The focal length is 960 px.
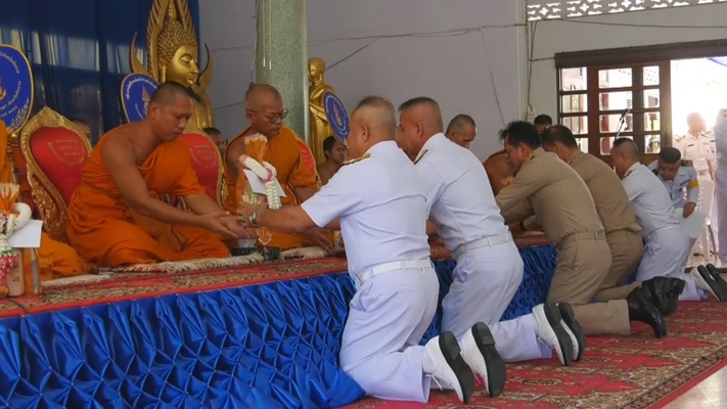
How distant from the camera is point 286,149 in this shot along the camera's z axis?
5478mm

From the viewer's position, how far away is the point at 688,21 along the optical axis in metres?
9.40

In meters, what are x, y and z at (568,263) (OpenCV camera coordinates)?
(1.10, 0.32, 5.16)

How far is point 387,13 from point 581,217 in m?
6.12

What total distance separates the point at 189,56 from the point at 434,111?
19.3 ft

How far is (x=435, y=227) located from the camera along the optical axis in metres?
4.62

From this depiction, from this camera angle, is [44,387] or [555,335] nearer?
[44,387]

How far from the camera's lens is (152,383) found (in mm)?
2979

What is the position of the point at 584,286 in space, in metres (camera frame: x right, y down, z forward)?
(1.18, 0.44, 5.14)

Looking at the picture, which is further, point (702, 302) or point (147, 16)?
point (147, 16)

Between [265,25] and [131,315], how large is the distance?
163 inches

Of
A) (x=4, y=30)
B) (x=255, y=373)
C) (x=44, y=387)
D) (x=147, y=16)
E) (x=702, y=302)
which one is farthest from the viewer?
(x=147, y=16)

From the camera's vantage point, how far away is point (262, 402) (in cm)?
313

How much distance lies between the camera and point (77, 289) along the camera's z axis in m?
3.17

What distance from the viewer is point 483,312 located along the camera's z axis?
4.33 m

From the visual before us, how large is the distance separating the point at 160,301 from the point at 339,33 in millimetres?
8311

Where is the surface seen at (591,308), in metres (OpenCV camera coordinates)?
(1.20, 0.54, 5.04)

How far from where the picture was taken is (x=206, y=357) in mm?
3170

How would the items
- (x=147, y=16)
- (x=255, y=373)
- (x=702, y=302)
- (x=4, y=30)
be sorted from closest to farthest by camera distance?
(x=255, y=373)
(x=702, y=302)
(x=4, y=30)
(x=147, y=16)

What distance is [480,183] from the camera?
4.34 metres

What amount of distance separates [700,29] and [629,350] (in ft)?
18.6

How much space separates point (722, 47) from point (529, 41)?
6.31 ft
